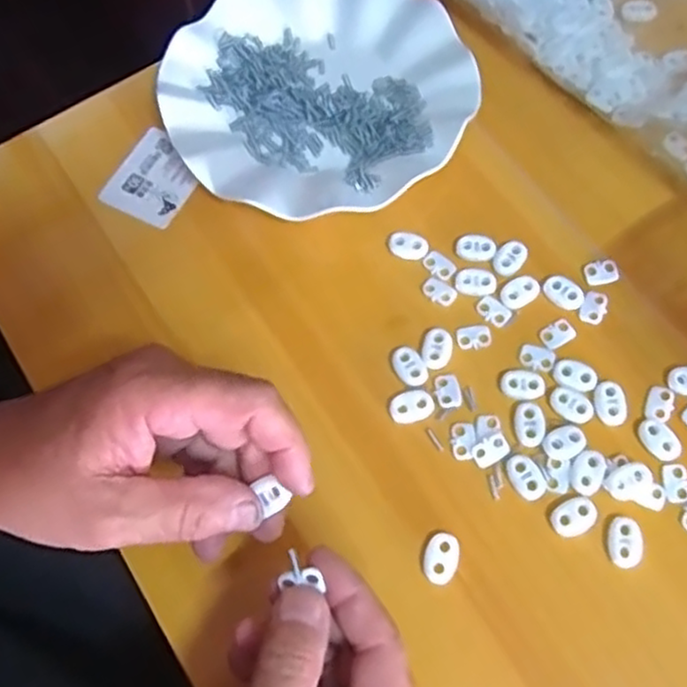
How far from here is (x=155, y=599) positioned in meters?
0.345

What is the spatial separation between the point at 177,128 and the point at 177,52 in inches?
2.27

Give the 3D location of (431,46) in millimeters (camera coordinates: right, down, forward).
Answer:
(55, -186, 433)

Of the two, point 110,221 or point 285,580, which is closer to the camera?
point 285,580

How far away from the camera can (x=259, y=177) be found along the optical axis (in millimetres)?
416

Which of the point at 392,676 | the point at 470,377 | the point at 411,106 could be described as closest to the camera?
the point at 392,676

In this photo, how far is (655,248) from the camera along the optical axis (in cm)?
39.8

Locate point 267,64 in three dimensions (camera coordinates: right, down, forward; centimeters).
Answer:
(-4.8, -17.8, 44.5)

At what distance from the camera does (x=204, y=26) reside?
17.73 inches

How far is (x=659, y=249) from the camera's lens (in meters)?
0.398

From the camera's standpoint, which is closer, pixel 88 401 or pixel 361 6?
pixel 88 401

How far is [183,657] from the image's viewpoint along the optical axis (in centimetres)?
33.7

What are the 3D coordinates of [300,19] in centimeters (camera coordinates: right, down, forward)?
(-2.8, -21.2, 45.8)

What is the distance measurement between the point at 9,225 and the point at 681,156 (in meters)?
0.395

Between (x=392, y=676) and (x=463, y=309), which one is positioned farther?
(x=463, y=309)

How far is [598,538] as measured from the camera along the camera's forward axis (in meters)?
0.338

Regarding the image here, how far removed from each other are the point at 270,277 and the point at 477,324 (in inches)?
4.71

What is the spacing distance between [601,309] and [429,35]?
20.2 centimetres

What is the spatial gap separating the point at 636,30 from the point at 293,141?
24.1 centimetres

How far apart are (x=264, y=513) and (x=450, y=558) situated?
0.099 m

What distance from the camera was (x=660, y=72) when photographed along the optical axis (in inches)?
16.75

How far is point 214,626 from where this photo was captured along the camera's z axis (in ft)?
1.123

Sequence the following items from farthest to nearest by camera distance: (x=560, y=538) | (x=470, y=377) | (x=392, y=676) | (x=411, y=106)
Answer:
(x=411, y=106), (x=470, y=377), (x=560, y=538), (x=392, y=676)
